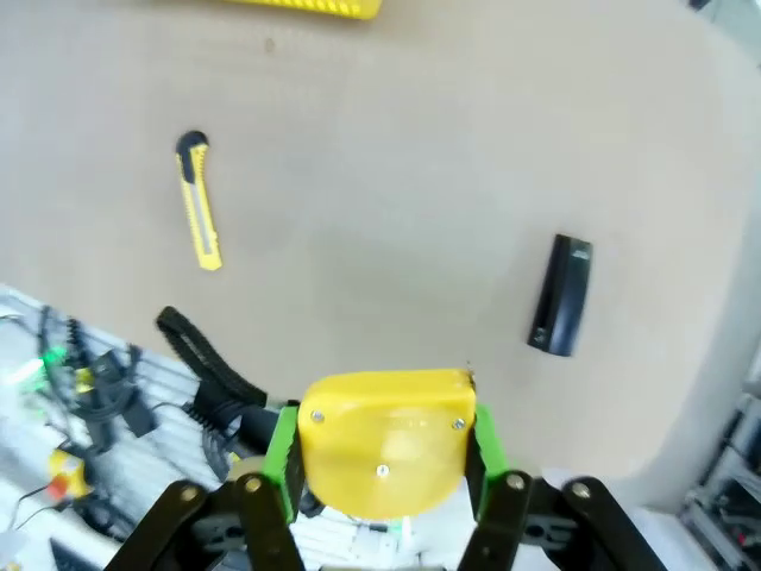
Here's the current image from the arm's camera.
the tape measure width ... 5.1 cm
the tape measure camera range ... 12.4 cm
